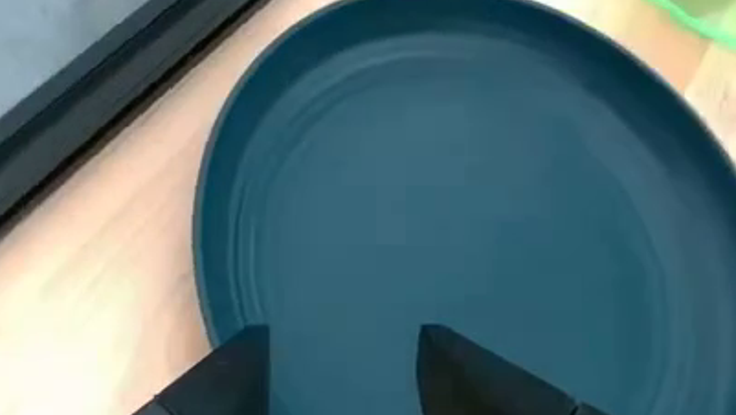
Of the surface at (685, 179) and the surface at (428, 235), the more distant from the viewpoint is the surface at (685, 179).
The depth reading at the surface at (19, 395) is 15.0 centimeters.
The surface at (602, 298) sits 21.9 centimeters from the camera.
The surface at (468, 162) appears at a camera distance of 22.2 centimeters.
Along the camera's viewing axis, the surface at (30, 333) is 15.7 centimeters out.
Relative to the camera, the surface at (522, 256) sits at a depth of 21.5 centimeters.
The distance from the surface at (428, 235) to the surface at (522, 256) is 3.6 centimeters.
